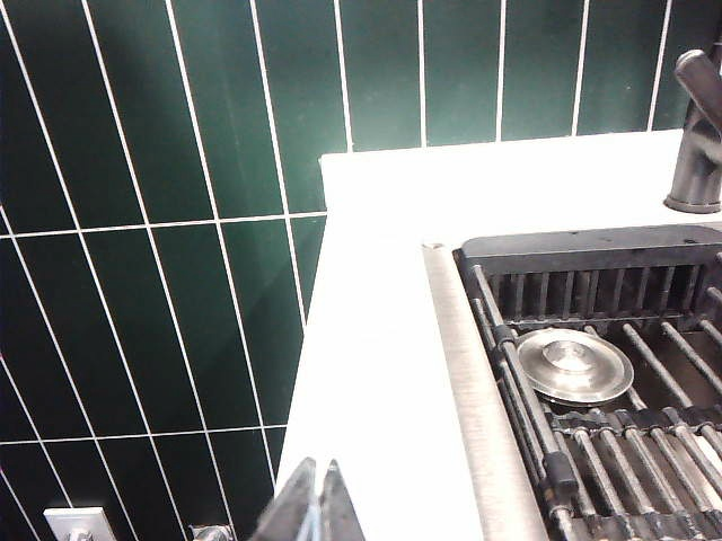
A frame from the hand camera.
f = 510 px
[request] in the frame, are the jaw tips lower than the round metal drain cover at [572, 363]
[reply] yes
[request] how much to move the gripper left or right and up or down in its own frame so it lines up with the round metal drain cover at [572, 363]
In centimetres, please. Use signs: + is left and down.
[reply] (-15.3, 15.9)
